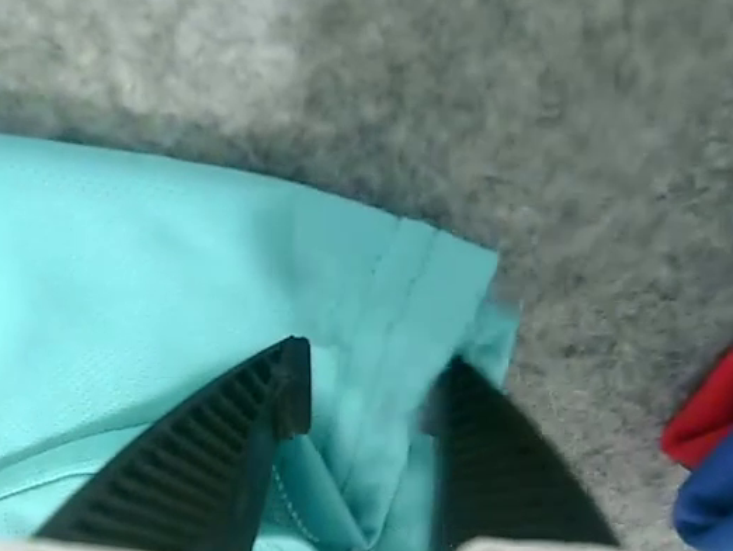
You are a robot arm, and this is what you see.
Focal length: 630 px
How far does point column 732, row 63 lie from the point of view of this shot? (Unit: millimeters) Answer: 103 millimeters
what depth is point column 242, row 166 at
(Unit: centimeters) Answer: 11.3 centimeters
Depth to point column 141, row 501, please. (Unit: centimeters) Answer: 8.7 centimeters
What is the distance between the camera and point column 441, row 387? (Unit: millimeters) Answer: 117 millimeters
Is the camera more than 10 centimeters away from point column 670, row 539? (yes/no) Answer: yes
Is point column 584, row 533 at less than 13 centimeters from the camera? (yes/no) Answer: yes
